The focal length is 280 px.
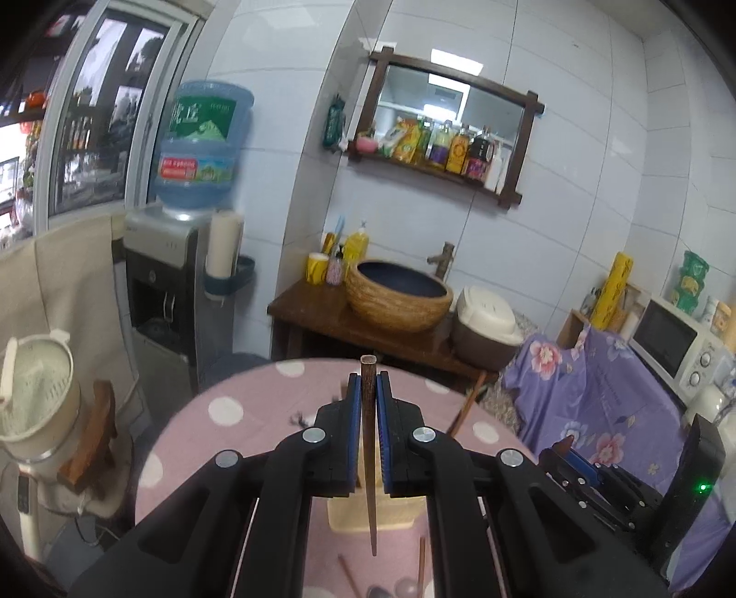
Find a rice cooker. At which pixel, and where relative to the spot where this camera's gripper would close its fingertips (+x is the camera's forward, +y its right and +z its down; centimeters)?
[488,327], offset (63.3, 34.5, 1.8)

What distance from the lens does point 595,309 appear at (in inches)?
38.83

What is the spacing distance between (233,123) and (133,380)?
1.003 meters

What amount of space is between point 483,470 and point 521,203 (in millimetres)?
1267

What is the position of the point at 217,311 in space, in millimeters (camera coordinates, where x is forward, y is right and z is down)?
(854, -507, 9)

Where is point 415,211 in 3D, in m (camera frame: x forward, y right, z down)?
(1.135, 0.196, -0.412)

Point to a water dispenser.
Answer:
[170,285]

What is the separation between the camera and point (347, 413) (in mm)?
91

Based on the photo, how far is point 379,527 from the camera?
1.086ft

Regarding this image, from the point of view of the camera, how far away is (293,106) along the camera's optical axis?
679mm

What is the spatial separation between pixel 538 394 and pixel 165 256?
120.2cm

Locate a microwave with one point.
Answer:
(676,345)

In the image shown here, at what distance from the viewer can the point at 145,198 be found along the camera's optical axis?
27.14 inches

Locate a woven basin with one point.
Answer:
(398, 295)

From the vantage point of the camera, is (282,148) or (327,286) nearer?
(282,148)

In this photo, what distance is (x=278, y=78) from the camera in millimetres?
642

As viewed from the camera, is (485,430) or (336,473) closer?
(336,473)

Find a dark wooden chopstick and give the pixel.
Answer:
(369, 460)

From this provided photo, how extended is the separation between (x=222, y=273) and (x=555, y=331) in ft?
4.858

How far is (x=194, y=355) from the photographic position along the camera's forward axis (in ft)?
2.550

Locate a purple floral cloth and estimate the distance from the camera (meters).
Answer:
(598, 391), 0.790 meters

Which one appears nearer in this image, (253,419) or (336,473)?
(336,473)

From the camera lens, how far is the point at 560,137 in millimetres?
874
